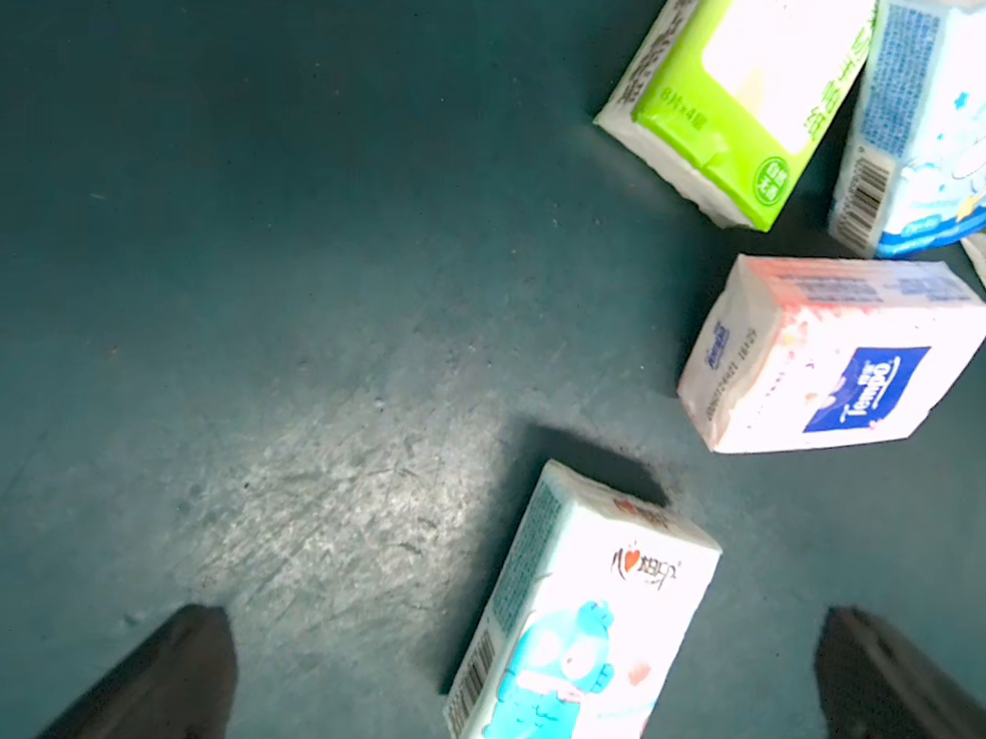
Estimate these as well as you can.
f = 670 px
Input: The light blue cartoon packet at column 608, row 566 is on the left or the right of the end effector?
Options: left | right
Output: right
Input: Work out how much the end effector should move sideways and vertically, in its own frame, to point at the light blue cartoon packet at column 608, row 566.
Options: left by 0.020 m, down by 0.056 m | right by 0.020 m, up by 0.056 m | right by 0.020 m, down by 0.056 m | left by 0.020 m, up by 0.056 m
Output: right by 0.020 m, down by 0.056 m
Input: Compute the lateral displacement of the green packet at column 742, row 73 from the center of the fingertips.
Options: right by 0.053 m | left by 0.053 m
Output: right by 0.053 m
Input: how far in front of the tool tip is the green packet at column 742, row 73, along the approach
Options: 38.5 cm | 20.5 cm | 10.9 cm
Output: 10.9 cm
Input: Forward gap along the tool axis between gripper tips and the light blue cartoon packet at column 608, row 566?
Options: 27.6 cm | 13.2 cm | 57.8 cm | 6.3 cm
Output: 6.3 cm
